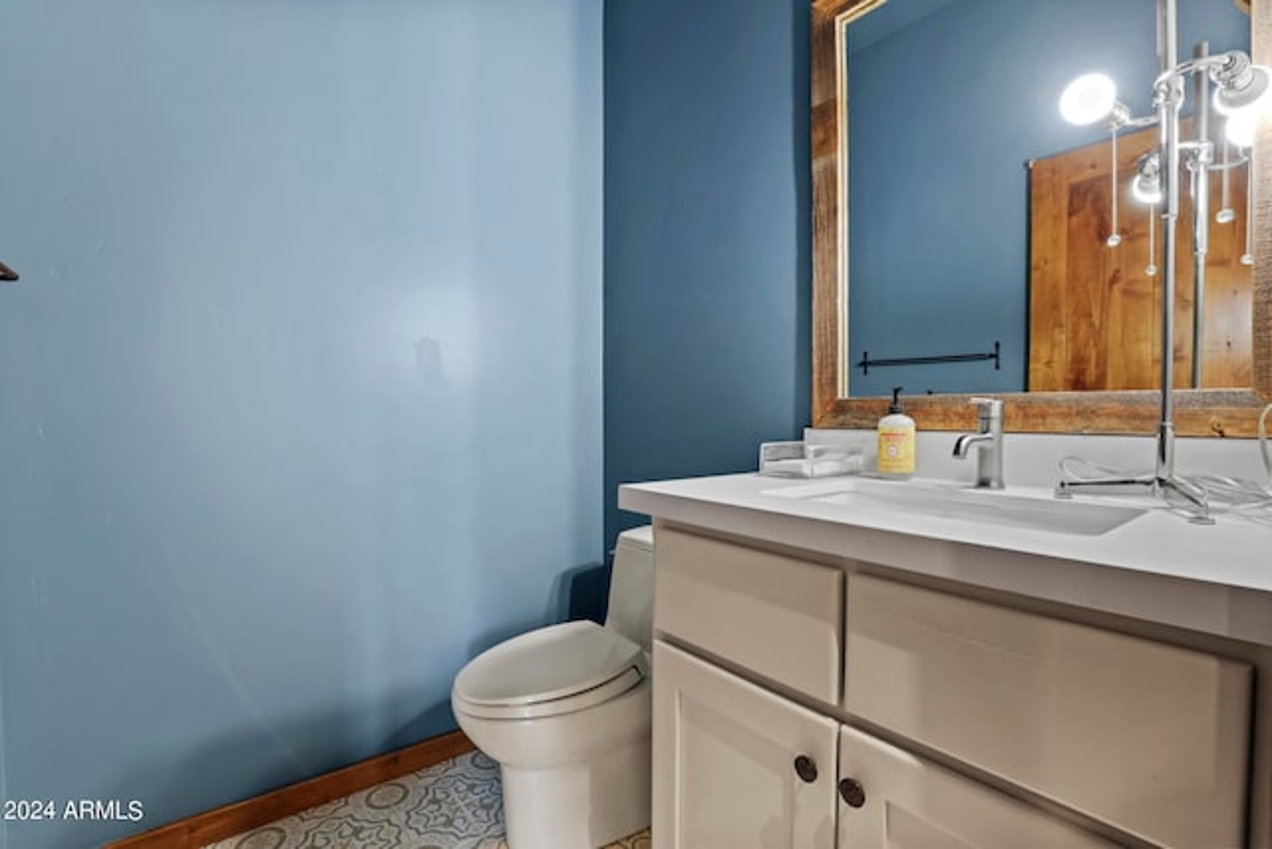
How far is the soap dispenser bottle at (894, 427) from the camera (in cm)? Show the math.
Edge pixels: (897, 386), (897, 477)
True size: about 17.6 cm
Apparent size = 477 - 386 = 91 px
Focal length: about 560 px
Depth = focal length * true size / apparent size = 560 * 17.6 / 91 = 108.3 cm
